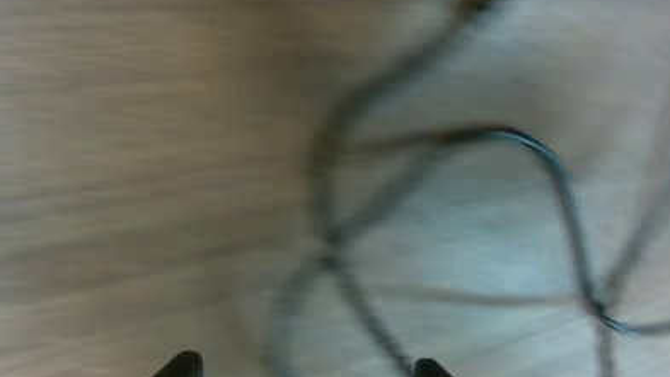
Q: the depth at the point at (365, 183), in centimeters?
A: 16.4 centimeters
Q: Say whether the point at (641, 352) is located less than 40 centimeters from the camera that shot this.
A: Yep
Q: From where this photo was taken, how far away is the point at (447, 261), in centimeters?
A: 18.8 centimeters
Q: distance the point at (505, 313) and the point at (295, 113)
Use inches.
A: 4.6 inches
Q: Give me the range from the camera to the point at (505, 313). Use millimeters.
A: 209 millimeters
